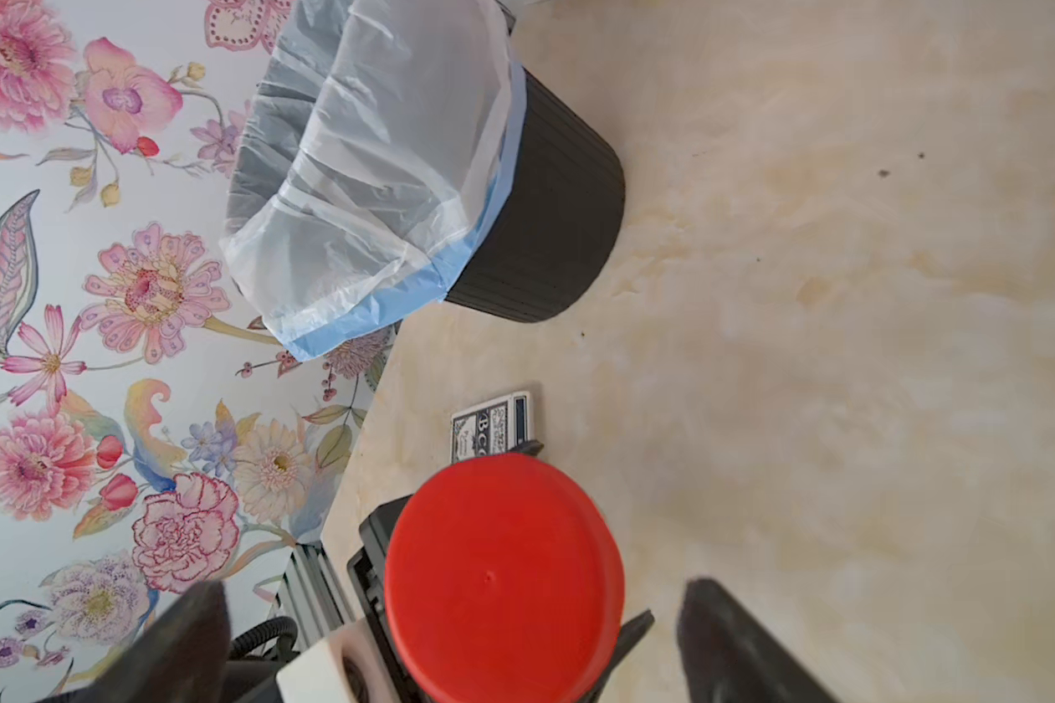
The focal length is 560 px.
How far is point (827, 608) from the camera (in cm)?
29.0
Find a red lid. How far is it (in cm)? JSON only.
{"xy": [506, 582], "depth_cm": 15.7}
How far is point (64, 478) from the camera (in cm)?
65.3
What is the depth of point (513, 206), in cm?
40.4
